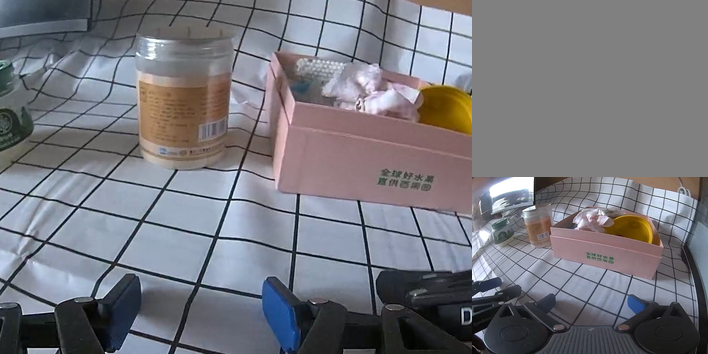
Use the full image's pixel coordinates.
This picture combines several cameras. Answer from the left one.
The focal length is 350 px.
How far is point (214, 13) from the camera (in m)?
0.404
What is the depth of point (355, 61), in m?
0.369
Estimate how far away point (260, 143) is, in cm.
30.3
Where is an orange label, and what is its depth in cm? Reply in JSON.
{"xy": [184, 105], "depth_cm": 23.2}
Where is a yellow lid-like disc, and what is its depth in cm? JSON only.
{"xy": [451, 117], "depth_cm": 23.5}
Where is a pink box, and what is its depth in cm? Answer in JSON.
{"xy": [384, 161], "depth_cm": 21.3}
